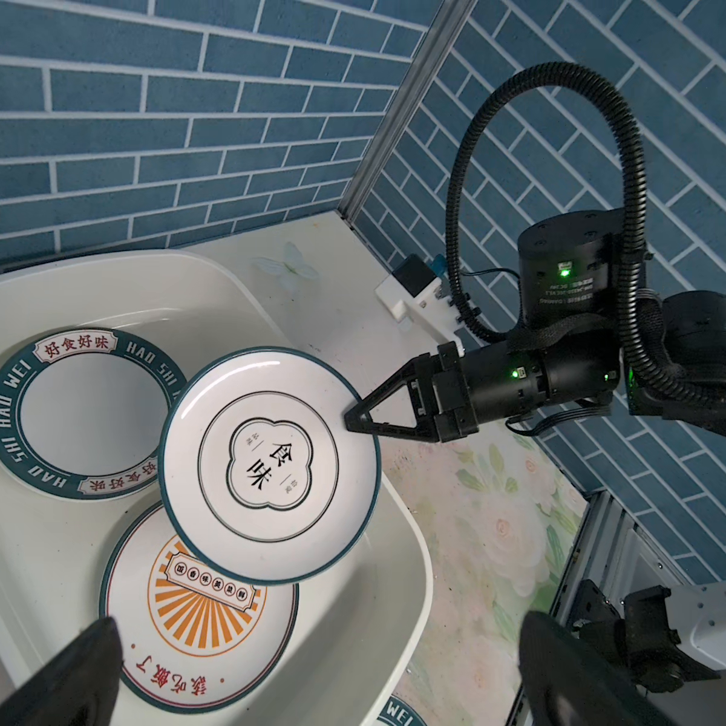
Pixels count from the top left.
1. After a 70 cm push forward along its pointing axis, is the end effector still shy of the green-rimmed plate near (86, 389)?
no
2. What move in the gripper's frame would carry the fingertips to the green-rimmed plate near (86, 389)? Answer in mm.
left: 233 mm; down: 92 mm; forward: 318 mm
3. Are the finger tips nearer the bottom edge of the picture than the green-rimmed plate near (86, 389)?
yes
